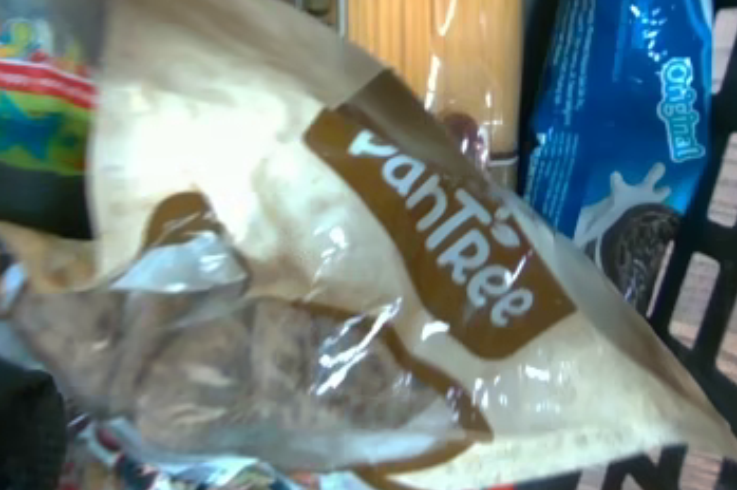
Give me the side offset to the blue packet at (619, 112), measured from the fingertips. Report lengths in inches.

Probably 2.4 in right.

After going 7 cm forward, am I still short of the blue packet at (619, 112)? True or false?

True

